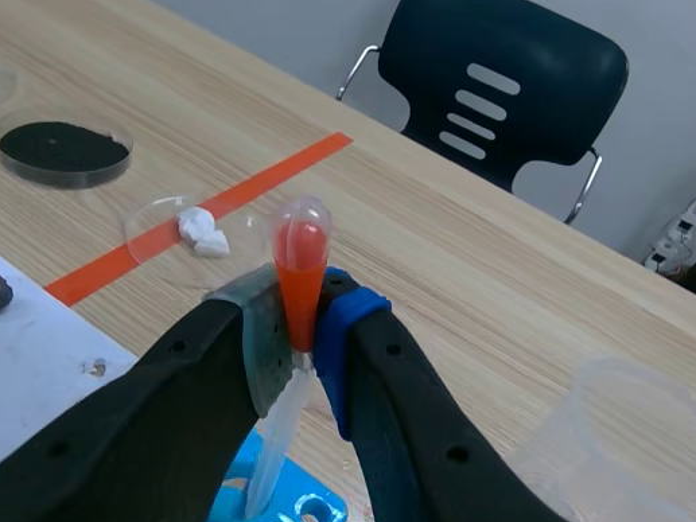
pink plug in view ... No.
